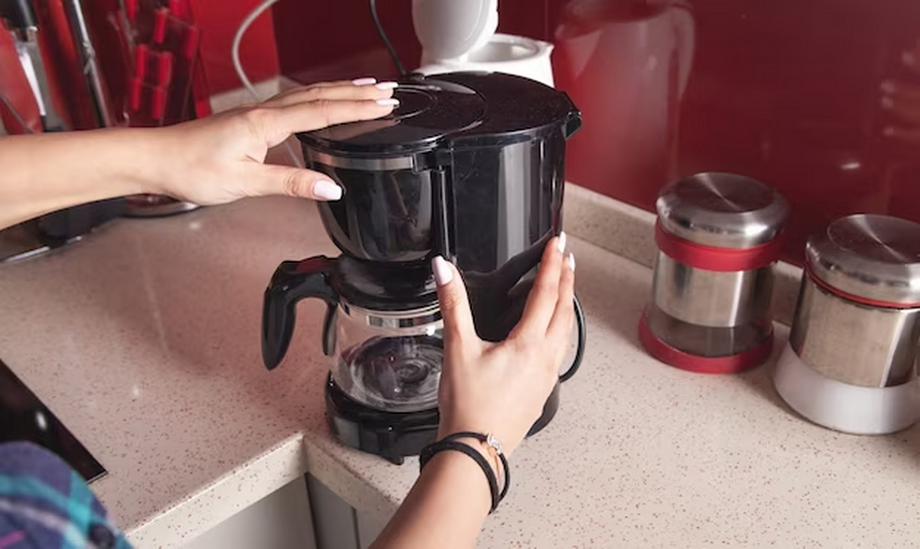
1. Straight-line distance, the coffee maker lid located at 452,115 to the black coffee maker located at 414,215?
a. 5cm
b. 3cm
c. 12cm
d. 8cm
d
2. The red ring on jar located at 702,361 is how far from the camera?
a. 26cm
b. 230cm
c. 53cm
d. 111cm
d
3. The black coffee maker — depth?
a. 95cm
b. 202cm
a
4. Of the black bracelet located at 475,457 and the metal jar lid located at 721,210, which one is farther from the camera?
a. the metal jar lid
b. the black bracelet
a
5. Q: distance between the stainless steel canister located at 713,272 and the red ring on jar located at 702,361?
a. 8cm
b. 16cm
a
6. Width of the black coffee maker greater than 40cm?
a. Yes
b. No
b
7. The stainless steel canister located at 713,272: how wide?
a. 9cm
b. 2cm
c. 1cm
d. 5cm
a
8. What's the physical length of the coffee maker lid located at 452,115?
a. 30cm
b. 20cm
b
